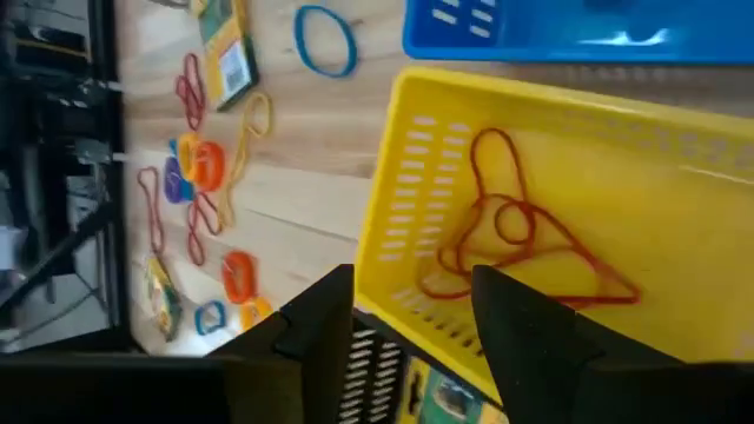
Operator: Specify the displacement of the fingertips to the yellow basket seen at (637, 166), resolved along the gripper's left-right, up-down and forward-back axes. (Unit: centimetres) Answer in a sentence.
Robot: I'd say 9.6 cm to the right, 1.9 cm up and 5.7 cm forward.
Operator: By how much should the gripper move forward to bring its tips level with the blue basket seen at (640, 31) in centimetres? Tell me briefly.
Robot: 7.3 cm in the pointing direction.
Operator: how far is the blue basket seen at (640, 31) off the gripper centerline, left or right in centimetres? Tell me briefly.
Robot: 9.5 cm to the right, more or less.
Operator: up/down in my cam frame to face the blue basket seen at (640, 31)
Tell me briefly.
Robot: Looks like up.
